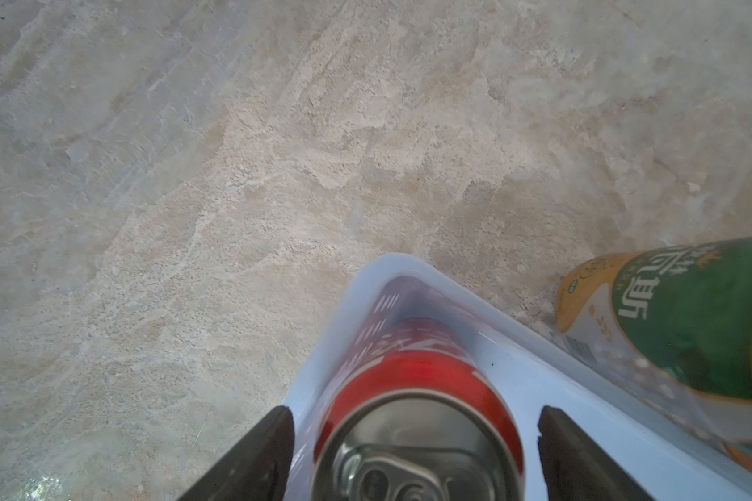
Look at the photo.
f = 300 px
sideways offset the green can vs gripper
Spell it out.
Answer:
right: three inches
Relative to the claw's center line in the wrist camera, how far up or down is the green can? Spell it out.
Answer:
up: one inch
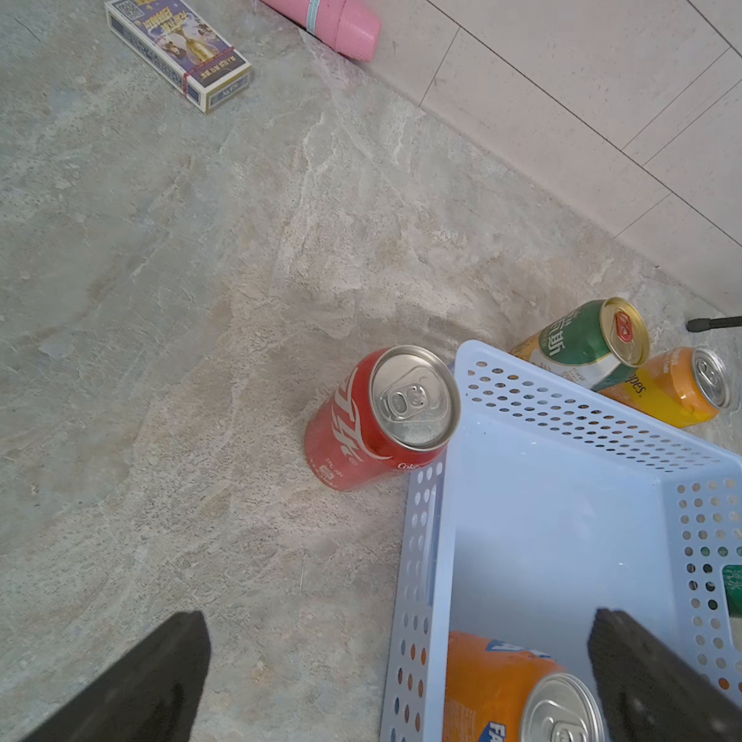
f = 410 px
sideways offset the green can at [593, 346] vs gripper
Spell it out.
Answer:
right: six inches
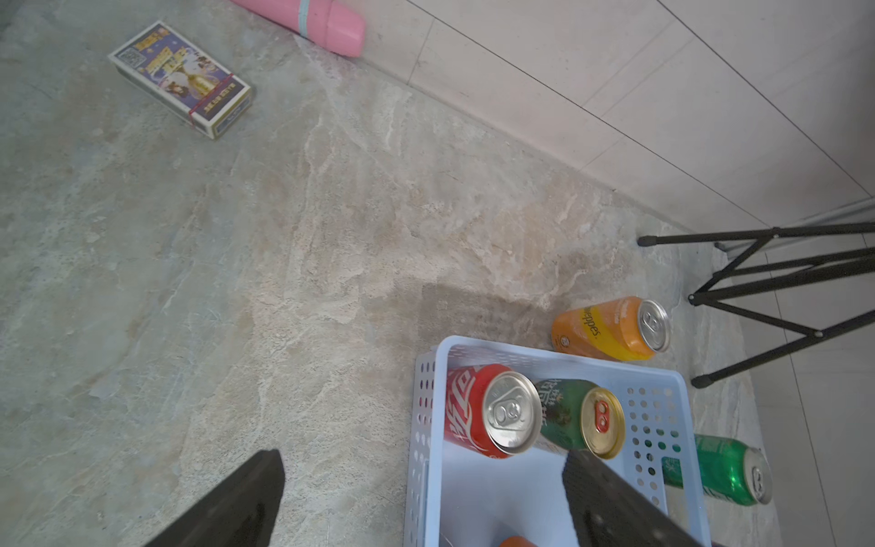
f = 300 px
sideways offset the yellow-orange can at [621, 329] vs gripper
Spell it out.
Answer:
right: eight inches
